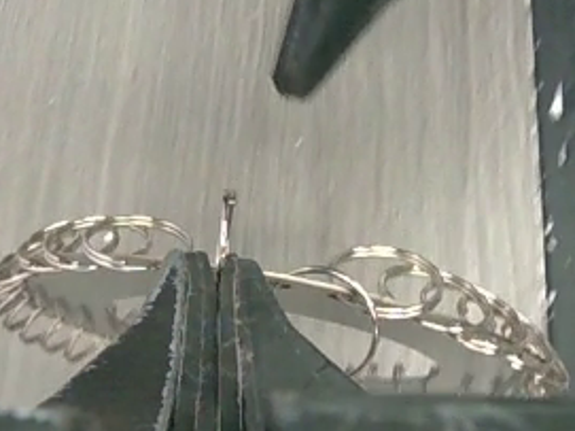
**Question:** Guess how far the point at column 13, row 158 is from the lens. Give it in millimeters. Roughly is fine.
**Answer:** 396

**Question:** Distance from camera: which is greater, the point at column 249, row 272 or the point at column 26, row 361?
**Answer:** point at column 26, row 361

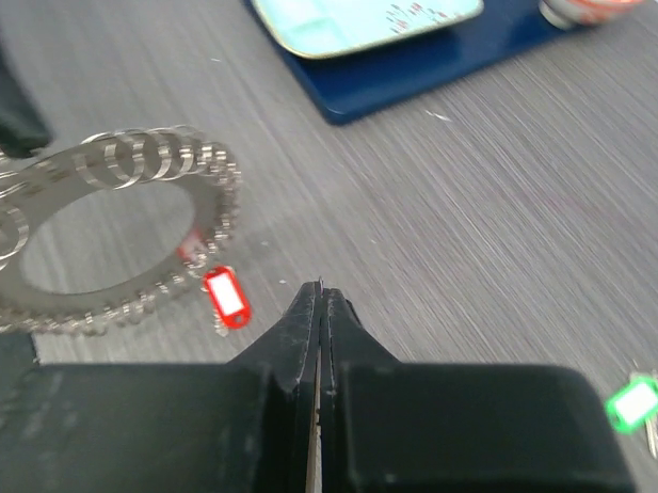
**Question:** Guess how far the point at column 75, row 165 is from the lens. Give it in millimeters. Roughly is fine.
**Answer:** 155

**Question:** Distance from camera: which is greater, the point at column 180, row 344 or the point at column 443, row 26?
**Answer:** point at column 443, row 26

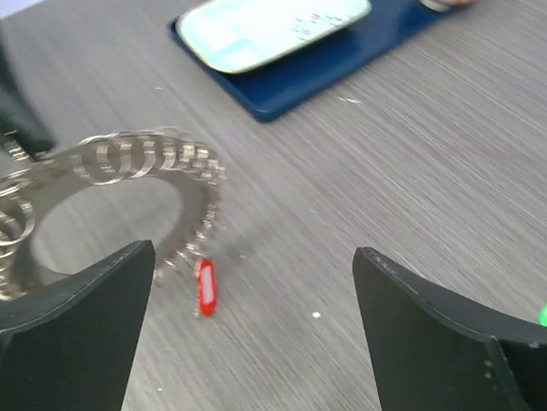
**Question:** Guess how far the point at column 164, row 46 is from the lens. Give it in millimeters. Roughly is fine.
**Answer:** 492

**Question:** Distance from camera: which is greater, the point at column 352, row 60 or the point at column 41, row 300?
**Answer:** point at column 352, row 60

